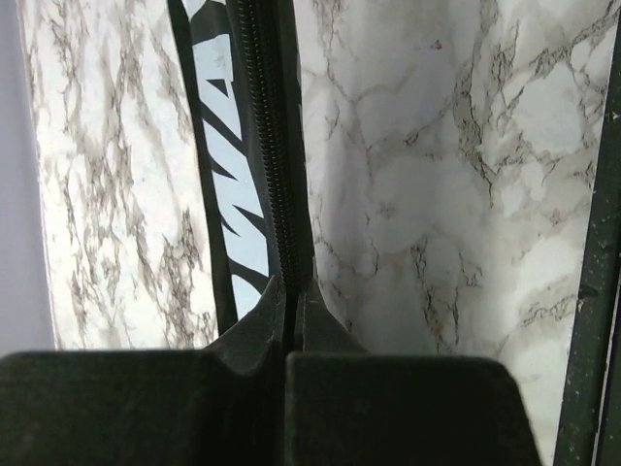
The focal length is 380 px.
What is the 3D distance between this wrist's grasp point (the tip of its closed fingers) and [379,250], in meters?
0.189

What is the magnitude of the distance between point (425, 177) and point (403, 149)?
0.095 ft

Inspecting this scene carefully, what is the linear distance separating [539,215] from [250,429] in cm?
27.0

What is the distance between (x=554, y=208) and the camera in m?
0.259

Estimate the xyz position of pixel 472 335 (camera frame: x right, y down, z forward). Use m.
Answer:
(0.126, 0.077, 0.299)

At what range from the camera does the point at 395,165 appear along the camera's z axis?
0.310 metres

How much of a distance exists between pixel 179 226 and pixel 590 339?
404 mm

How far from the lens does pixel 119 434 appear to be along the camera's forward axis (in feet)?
0.098

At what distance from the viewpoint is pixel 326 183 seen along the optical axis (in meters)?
0.343

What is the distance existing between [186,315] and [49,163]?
33.8cm

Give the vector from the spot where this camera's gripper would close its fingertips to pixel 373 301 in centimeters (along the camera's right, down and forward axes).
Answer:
(6.0, 3.8, 18.8)

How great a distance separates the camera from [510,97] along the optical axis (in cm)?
26.2

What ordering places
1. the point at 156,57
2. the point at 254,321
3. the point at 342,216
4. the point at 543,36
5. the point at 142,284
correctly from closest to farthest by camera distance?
the point at 254,321 < the point at 543,36 < the point at 342,216 < the point at 156,57 < the point at 142,284

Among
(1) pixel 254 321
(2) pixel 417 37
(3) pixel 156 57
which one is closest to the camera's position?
(1) pixel 254 321

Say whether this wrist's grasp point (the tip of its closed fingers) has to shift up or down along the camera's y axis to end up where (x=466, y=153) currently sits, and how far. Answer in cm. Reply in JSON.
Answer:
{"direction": "up", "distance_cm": 8.1}

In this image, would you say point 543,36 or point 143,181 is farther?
point 143,181

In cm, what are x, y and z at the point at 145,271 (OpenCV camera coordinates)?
(-21.8, 4.4, 49.0)

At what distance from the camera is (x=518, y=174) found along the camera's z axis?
0.267 m

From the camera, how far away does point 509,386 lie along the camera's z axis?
33 millimetres

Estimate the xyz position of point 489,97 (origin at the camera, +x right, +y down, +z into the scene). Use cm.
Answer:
(12.6, -10.0, 26.9)

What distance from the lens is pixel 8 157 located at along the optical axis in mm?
572

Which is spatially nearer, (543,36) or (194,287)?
(543,36)

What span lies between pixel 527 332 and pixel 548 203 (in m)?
0.096

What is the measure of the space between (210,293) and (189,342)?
0.258ft

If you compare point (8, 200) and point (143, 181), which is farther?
point (8, 200)

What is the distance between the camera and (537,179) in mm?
262

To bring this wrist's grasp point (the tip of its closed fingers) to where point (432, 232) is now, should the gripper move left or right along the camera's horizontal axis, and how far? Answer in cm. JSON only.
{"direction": "right", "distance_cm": 10.1}
